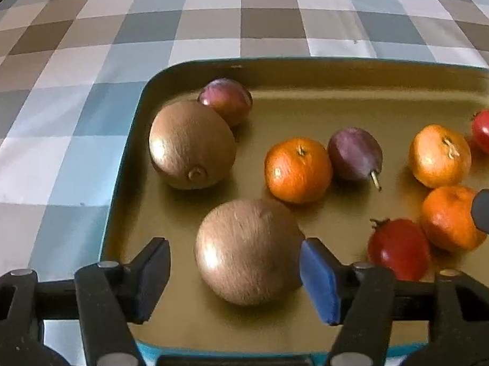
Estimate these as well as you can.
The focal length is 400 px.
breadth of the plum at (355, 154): 4 centimetres
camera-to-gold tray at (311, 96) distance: 31 centimetres
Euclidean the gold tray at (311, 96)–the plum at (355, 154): 9 centimetres
